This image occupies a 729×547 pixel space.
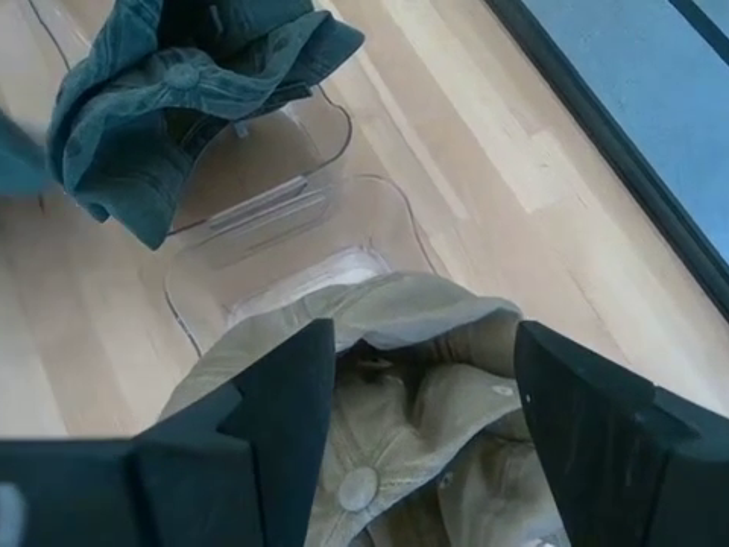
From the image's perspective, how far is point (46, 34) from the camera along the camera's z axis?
49.3 cm

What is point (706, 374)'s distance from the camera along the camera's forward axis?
404 millimetres

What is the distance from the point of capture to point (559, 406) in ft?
0.276

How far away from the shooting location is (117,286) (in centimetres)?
42.1

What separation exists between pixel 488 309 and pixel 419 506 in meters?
0.112

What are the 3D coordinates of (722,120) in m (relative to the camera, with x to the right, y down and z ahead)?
(1.125, -0.480, 1.497)

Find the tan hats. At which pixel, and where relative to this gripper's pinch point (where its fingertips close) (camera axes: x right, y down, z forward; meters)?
(395,455), offset (-0.003, 0.048, 0.073)

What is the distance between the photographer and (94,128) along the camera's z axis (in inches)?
10.34

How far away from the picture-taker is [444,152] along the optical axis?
0.464m

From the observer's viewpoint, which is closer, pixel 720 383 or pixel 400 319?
pixel 400 319

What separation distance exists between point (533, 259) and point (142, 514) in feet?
1.413

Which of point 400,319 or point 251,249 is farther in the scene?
point 251,249

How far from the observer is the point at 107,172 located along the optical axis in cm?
29.1

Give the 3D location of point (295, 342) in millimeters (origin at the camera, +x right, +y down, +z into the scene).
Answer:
(-13, 13, 93)

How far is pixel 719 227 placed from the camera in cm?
138.8

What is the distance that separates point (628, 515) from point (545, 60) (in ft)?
1.649

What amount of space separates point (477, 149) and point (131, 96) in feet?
1.015

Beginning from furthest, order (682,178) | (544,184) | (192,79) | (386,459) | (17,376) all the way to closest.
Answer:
1. (682,178)
2. (544,184)
3. (17,376)
4. (192,79)
5. (386,459)
